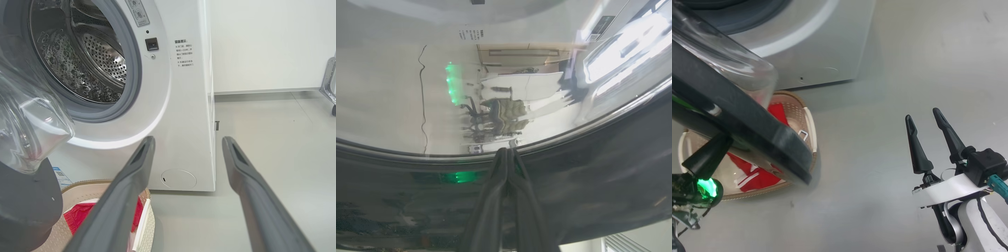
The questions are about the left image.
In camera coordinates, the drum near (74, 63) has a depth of 74.1 centimeters.
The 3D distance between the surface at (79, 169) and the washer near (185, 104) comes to 45.1 centimeters.
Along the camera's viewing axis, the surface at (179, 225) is 50.0 centimeters out.
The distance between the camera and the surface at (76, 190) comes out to 52.7 centimeters.
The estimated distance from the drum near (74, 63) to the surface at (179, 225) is 73.8 centimeters.
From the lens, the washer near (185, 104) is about 37.9 centimeters away.
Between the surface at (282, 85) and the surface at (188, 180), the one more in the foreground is the surface at (188, 180).
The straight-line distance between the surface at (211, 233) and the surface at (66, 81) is 71.6 centimeters.
